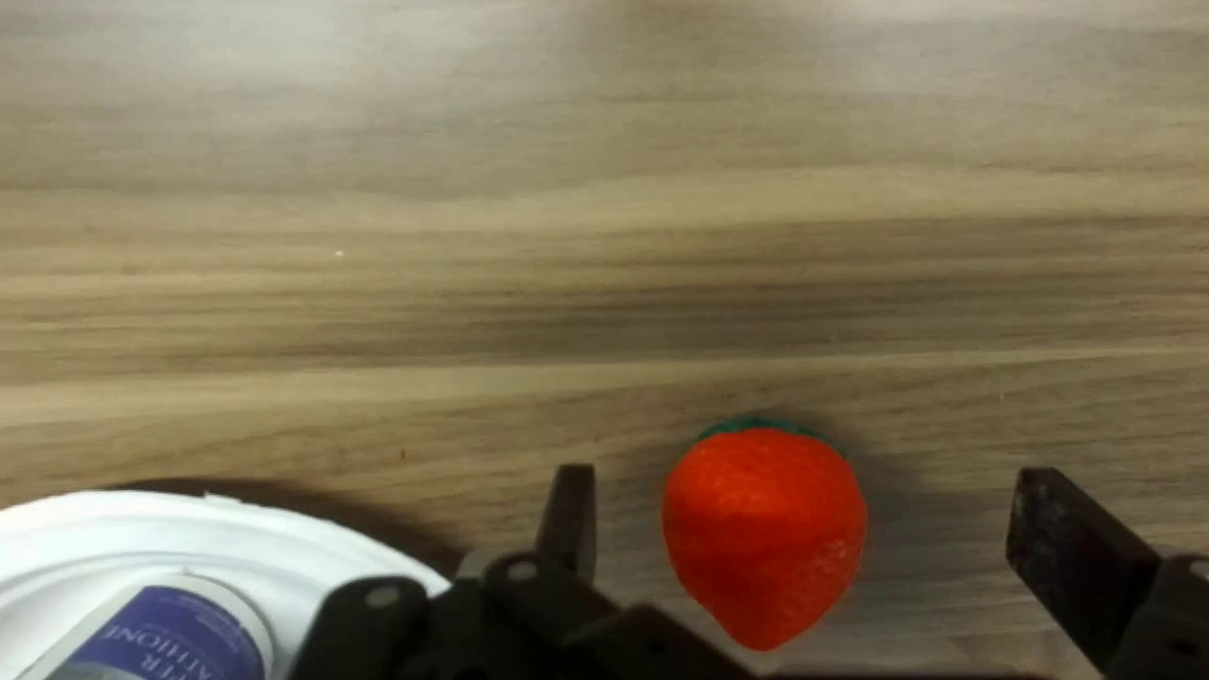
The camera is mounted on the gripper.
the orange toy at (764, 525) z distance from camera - 15.5 centimeters
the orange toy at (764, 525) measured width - 4.5 centimeters
